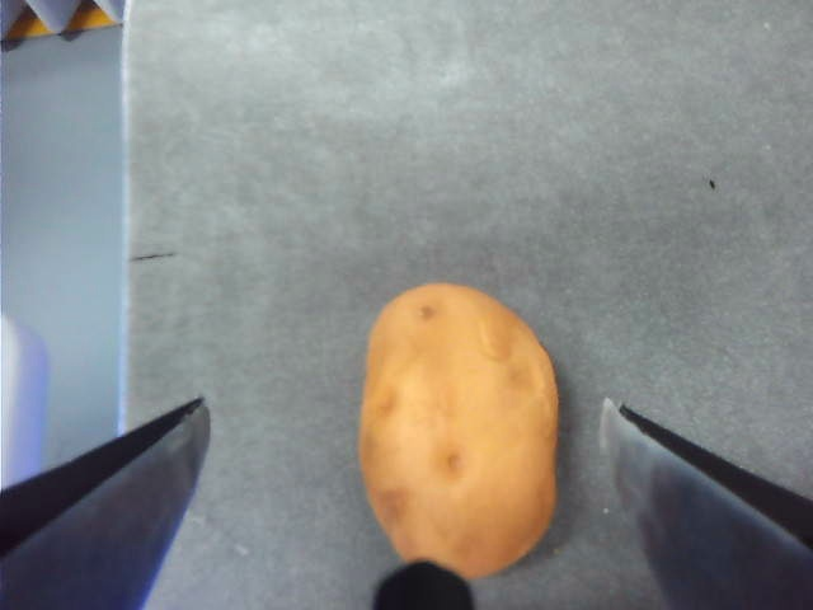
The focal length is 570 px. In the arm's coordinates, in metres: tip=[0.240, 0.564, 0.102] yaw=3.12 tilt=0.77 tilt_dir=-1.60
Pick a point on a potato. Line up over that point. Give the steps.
Potato: at (457, 426)
Spot straight below the gripper: (414, 431)
Error right in the image ≈ 0.012 m
Error up in the image ≈ 0.001 m
Image right, in the arm's axes = (cos(yaw), sin(yaw)) = (cos(3.12), sin(3.12)) = (-1.000, 0.022)
Image up, in the arm's axes = (-sin(yaw), cos(yaw)) = (-0.022, -1.000)
Move = error right × image right + error up × image up = 0.012 × (-1.000, 0.022) + 0.001 × (-0.022, -1.000) = (-0.012, -0.001) m
Goal = tip + move = (0.240, 0.564) + (-0.012, -0.001) = (0.228, 0.563) m
Distance to move = √((-0.012)² + (-0.001)²) = 0.012 m
Already lined up (within 0.02 m)? 0.012 < 0.02, so yes
